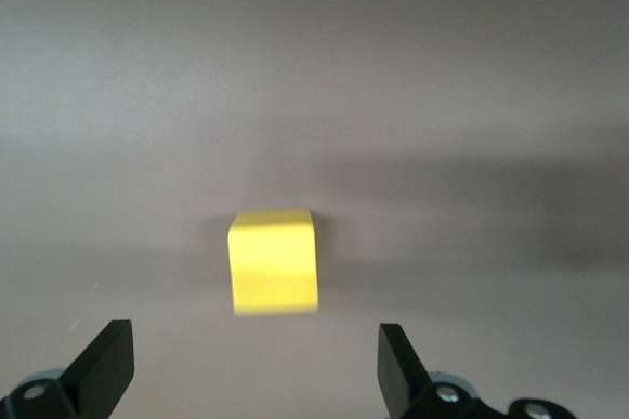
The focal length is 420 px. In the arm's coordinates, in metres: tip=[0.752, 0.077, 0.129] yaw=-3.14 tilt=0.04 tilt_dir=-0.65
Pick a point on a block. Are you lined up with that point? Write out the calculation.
Block: at (273, 261)
Going straight down, the gripper lands at: (271, 276)
Gap right in the image ≈ 0.001 m
Gap up in the image ≈ 0.008 m
Image right, in the arm's axes = (cos(yaw), sin(yaw)) = (cos(-3.14), sin(-3.14)) = (-1.000, -0.002)
Image up, in the arm's axes = (-sin(yaw), cos(yaw)) = (0.002, -1.000)
Move = gap right * image right + gap up * image up = 0.001 * (-1.000, -0.002) + 0.008 * (0.002, -1.000) = (-0.001, -0.008) m
New position = tip + move = (0.752, 0.077) + (-0.001, -0.008) = (0.751, 0.069) m
Length of the move = sqrt((-0.001)^2 + (-0.008)^2) = 0.008 m
Lined up (within 0.02 m)? 0.008 < 0.02, so yes
